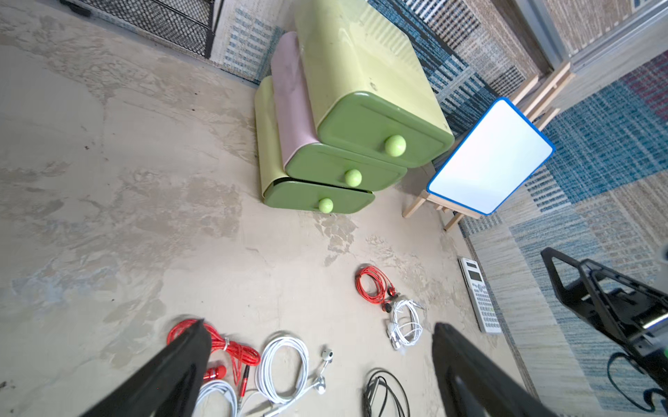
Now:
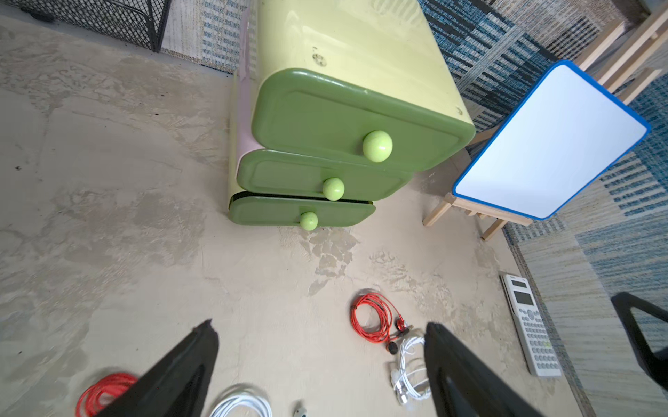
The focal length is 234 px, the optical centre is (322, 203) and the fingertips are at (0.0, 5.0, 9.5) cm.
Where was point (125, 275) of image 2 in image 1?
[185, 243]
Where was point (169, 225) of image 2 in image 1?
[214, 204]
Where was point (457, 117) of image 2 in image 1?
[445, 129]
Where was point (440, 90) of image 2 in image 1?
[432, 110]
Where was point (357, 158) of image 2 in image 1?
[377, 154]
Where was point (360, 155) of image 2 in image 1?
[381, 152]
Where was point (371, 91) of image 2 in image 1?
[401, 109]
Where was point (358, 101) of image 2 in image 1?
[392, 114]
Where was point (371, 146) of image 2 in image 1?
[392, 145]
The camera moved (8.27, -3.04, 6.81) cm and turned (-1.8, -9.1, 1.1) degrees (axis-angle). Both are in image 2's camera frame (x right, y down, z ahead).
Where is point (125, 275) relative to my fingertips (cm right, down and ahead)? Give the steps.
Same point in image 1: (185, 243)
Lens distortion: small
Corrected for the turn = (185, 243) rotated by (1.8, 9.1, -1.1) degrees = (232, 235)
Shift in x = 232 - 125 = 107 px
Pixels from centre = 232 - 322 = -90 px
Depth = (focal length · move right - pixels from centre · move ahead) / shift = (234 · 8.27 - (-90) · 6.81) / 107 = (1935.18 - (-612.9)) / 107 = 2548.08 / 107 = 23.8 cm
Right of the camera ≈ -20.2 cm
Down from the camera ≈ 7.0 cm
From the fingertips = (right, down, depth) - fingertips = (-20.2, 7.0, 23.8) - (0.0, 5.0, 9.5) = (-20.2, 2.0, 14.3) cm
Would the fingertips close on that exact spot? no
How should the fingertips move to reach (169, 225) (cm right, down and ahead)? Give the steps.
Same point in image 1: (214, 204)
Lens distortion: small
Corrected for the turn = (214, 204) rotated by (1.8, 9.1, -1.1) degrees = (256, 198)
Shift in x = 256 - 169 = 87 px
Pixels from centre = 256 - 322 = -66 px
Depth = (focal length · move right - pixels from centre · move ahead) / shift = (234 · 8.27 - (-66) · 6.81) / 87 = (1935.18 - (-449.46)) / 87 = 2384.64 / 87 = 27.4 cm
Right of the camera = (x - centre x) · depth / focal length = (169 - 322) · 27.4 / 234 = -17.9 cm
Down from the camera = (y - centre y) · depth / focal length = (225 - 203) · 27.4 / 234 = 2.6 cm
From the fingertips = (right, down, depth) - fingertips = (-17.9, 2.6, 27.4) - (0.0, 5.0, 9.5) = (-17.9, -2.4, 17.9) cm
Would the fingertips close on that exact spot? no
